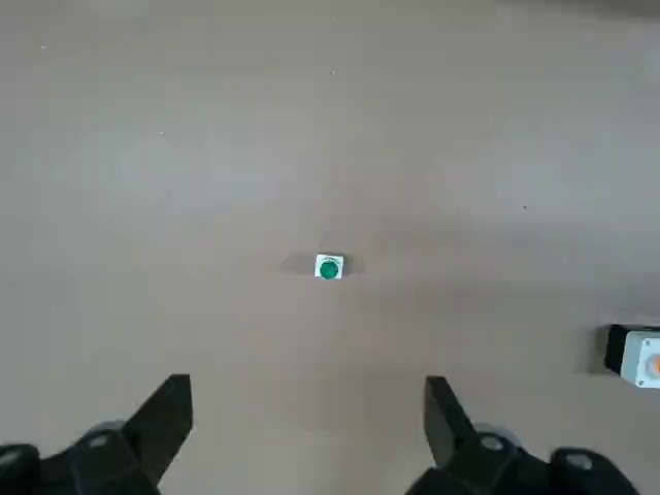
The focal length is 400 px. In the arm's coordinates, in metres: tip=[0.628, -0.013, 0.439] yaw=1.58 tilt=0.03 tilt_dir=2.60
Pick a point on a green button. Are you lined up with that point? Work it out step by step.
Green button: at (328, 268)
Where the gripper would land: (325, 263)
Gap right in the image ≈ 0.004 m
Gap up in the image ≈ -0.007 m
Image right, in the arm's axes = (cos(yaw), sin(yaw)) = (cos(1.58), sin(1.58)) = (-0.009, 1.000)
Image up, in the arm's axes = (-sin(yaw), cos(yaw)) = (-1.000, -0.009)
Move = gap right * image right + gap up * image up = 0.004 * (-0.009, 1.000) + (-0.007) * (-1.000, -0.009) = (0.007, 0.004) m
Target = tip + move = (0.628, -0.013) + (0.007, 0.004) = (0.635, -0.009) m
Distance to move = sqrt(0.007^2 + 0.004^2) = 0.008 m
Lined up (within 0.02 m)? 0.008 < 0.02, so yes
